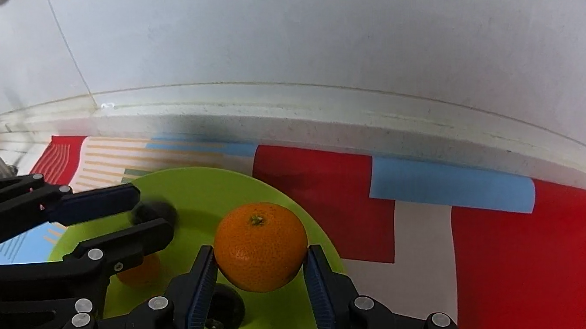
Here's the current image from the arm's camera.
[INFO] the orange fruit at pixel (259, 246) width: 4 centimeters
[INFO] measured depth of the orange fruit at pixel (259, 246): 10 centimeters
